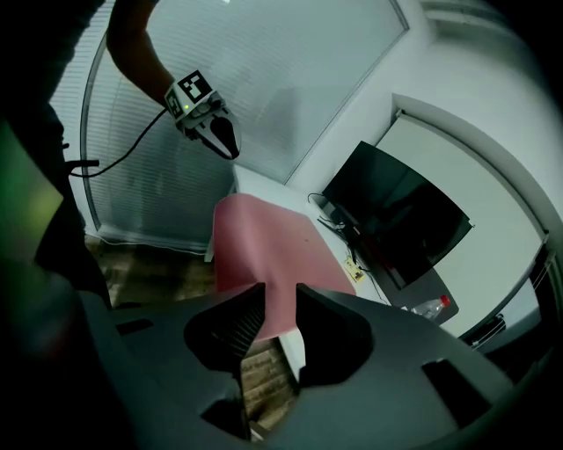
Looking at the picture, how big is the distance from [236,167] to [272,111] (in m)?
0.317

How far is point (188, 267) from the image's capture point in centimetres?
79.1

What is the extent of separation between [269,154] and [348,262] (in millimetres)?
653

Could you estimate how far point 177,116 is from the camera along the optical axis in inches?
6.91

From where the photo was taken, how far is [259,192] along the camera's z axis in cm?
54.6

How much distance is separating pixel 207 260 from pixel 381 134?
5.526 ft

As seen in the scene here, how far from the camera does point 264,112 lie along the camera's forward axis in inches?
19.74

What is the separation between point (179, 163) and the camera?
0.505 m

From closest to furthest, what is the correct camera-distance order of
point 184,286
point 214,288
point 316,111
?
point 316,111, point 184,286, point 214,288

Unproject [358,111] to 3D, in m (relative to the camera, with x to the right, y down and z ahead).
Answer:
(0.472, -0.689, 0.617)

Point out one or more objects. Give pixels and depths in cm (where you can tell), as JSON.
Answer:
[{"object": "red cap", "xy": [445, 301]}, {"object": "black monitor", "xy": [396, 215], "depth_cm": 43.8}]

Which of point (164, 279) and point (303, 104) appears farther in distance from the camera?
point (164, 279)

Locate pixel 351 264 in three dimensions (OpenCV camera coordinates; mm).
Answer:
(287, 180, 504)

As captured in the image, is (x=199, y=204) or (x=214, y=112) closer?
(x=214, y=112)

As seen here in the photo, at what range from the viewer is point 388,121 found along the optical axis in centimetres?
73.7

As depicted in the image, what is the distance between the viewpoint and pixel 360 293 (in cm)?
39.5

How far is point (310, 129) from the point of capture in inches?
25.20

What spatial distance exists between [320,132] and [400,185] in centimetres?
51.6
